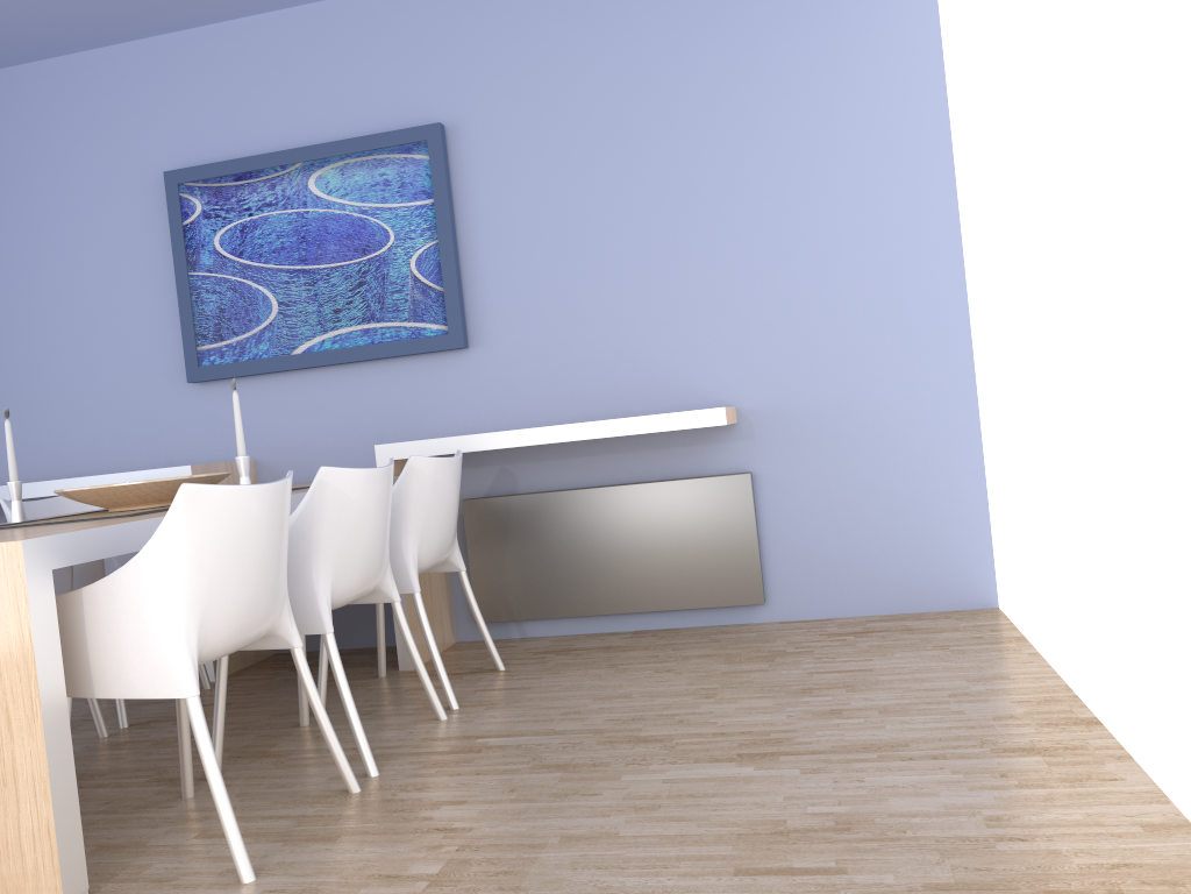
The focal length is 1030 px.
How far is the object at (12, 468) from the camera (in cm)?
308.7
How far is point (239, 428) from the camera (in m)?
2.90
